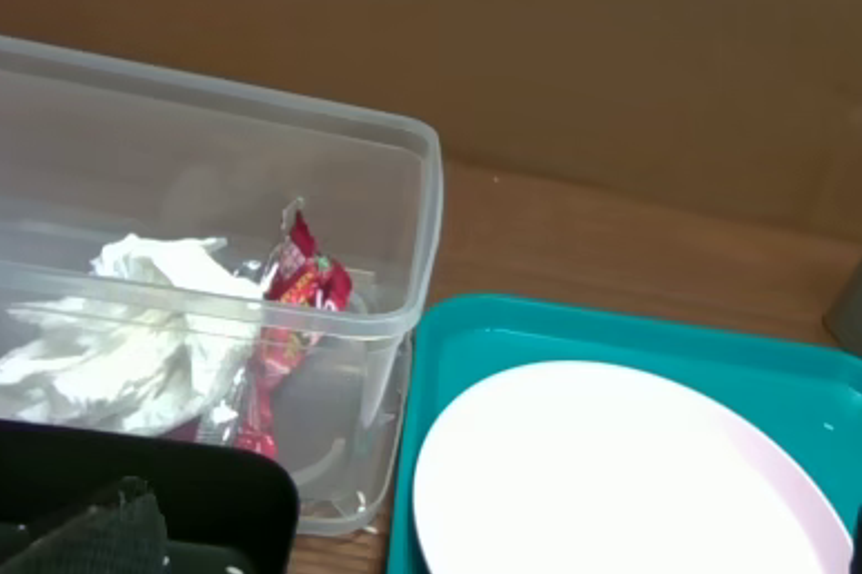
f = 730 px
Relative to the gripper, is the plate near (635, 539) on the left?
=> No.
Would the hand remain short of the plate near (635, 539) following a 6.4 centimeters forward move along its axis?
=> Yes.
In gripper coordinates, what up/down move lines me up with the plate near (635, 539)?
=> Down by 16.4 centimeters.
